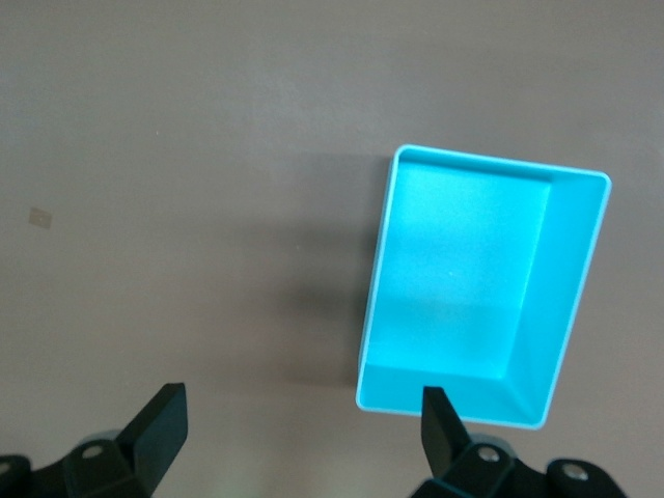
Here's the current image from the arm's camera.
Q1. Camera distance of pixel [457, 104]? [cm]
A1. I'd estimate 51.4 centimeters.

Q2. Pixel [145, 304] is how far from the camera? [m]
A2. Estimated at 0.568 meters.

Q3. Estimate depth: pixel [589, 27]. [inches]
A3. That's 19.5 inches.

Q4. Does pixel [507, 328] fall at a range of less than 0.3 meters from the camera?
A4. no

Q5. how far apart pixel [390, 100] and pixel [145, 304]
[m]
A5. It comes to 0.437 meters.

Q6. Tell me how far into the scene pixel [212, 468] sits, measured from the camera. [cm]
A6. The depth is 62.8 centimeters.

